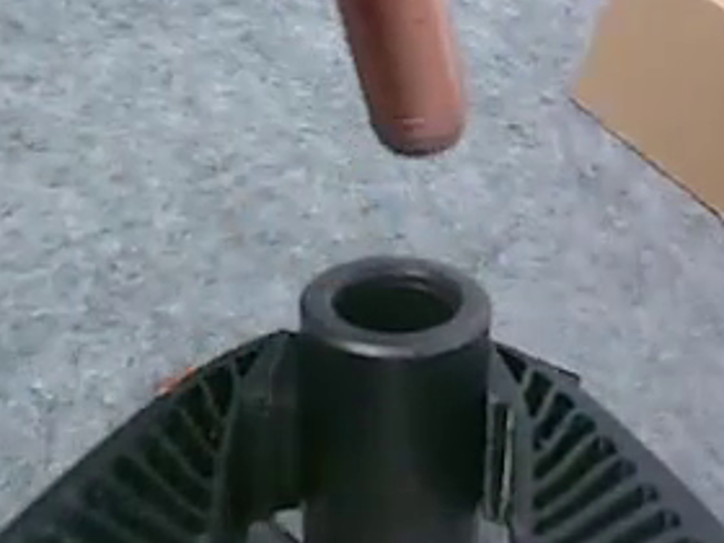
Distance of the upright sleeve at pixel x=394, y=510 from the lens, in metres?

0.121 m

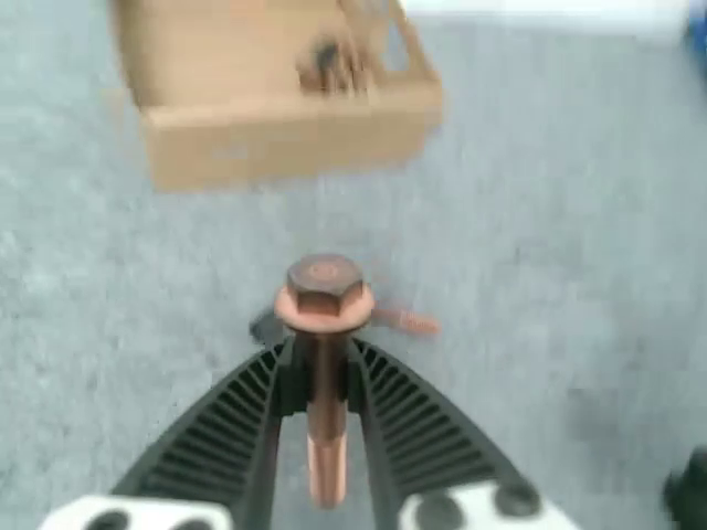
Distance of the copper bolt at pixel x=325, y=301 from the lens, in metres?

0.102 m

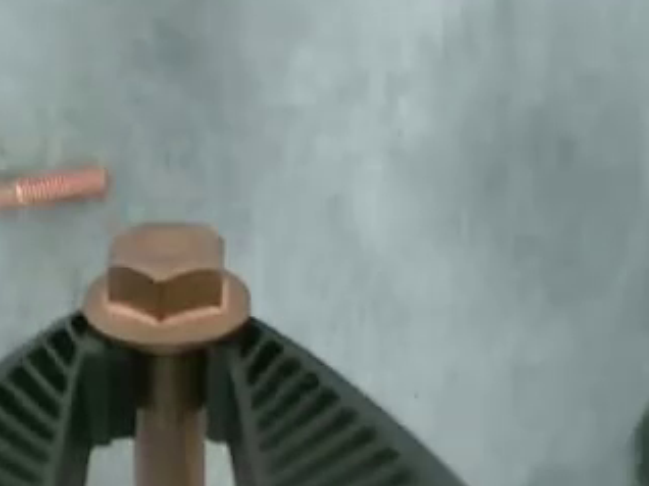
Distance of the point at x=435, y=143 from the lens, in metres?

0.328 m

